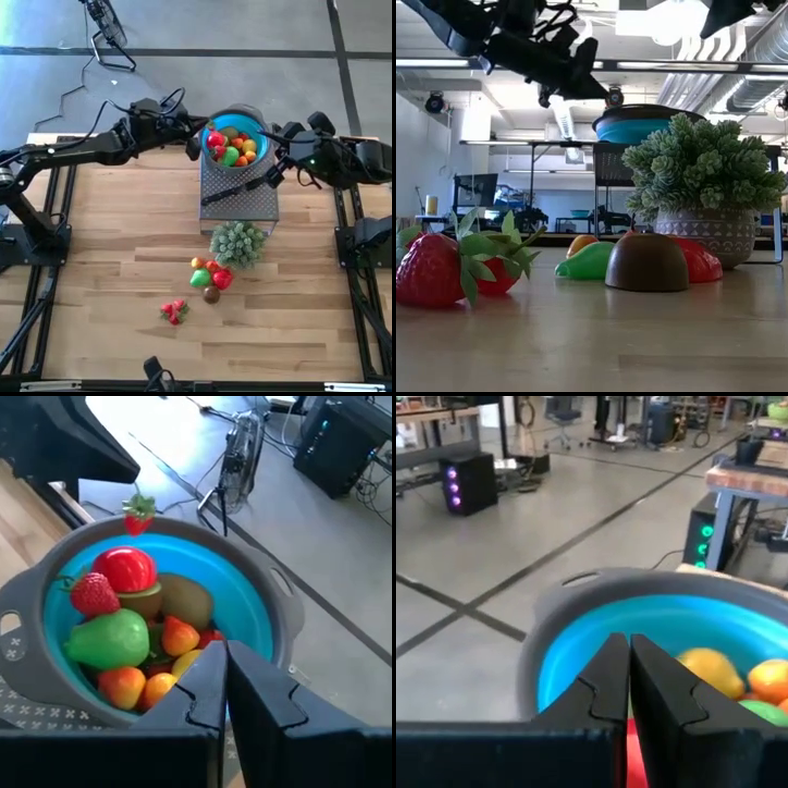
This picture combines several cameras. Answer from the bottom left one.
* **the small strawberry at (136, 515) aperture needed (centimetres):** 2.5
